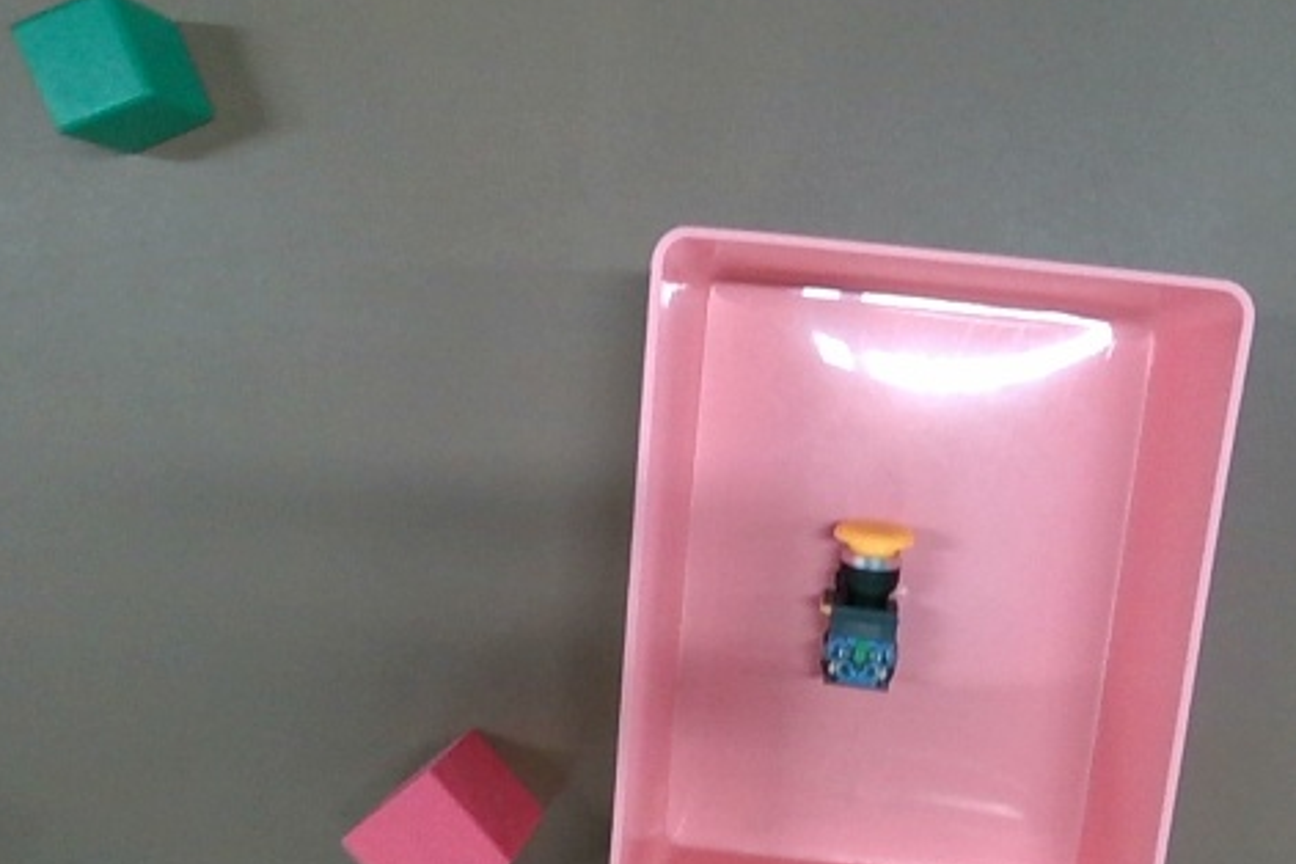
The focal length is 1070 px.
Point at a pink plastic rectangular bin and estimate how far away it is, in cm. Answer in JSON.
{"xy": [818, 832], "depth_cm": 56.3}
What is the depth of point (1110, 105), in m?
0.50
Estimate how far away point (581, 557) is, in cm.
54.5
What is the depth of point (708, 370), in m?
0.53
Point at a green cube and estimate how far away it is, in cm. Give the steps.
Position in the image: (108, 61)
Edges: (45, 101), (182, 42)
Size in the image = sqrt((182 - 45)^2 + (101 - 42)^2) = 149 px
True size: about 6.5 cm
Depth = focal length * true size / size in the image = 1070 * 6.5 / 149 = 46.7 cm
